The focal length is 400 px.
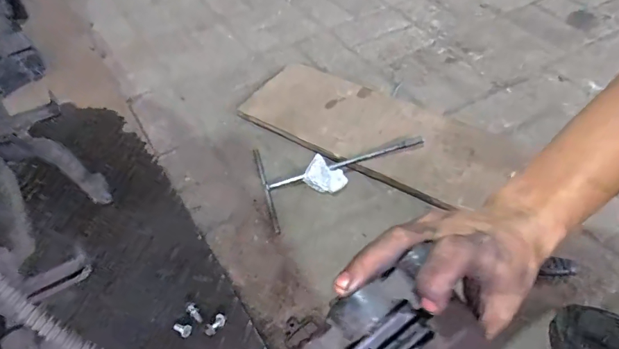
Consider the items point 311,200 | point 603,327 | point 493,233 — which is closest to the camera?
point 493,233

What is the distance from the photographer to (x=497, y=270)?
21.9 centimetres

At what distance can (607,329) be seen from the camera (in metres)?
0.48

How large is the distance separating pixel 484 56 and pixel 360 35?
330 mm

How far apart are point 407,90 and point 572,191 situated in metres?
0.65

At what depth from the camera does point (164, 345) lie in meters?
0.54

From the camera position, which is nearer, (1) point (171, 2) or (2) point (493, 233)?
(2) point (493, 233)

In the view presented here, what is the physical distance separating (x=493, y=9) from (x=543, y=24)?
0.420 feet

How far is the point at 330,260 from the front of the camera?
0.63 m

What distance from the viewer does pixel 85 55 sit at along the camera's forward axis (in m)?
1.01

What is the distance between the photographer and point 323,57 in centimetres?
98.1

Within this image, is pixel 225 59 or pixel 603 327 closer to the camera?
pixel 603 327

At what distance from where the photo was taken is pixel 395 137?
78.9cm

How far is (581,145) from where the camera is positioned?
0.918 ft

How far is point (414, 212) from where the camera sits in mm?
680

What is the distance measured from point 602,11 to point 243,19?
952 millimetres

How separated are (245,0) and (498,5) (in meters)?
0.74

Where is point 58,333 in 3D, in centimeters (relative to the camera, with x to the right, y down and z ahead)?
(-13.6, 8.6, 22.1)

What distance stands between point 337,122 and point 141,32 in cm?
66.9

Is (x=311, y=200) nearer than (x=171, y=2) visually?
Yes

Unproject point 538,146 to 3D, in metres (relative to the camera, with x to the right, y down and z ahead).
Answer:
(0.437, -0.053, 0.761)

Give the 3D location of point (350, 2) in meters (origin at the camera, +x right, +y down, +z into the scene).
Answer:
(0.117, -0.496, 1.159)

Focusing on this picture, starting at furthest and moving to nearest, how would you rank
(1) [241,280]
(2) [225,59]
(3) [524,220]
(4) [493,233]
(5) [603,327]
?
(2) [225,59] > (1) [241,280] > (5) [603,327] > (3) [524,220] > (4) [493,233]
